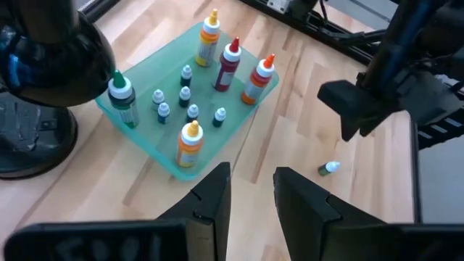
If a push sent the red-labelled bottle seen at <229, 59> sliding away from the green cap seen at <118, 78>, which direction would it head from the camera's viewpoint, left or right?
Right

Counting items across the picture from one side, which side, left or right, should you count from for the green cap seen at <118, 78> to be counted after the red-labelled bottle seen at <229, 59>?
Right

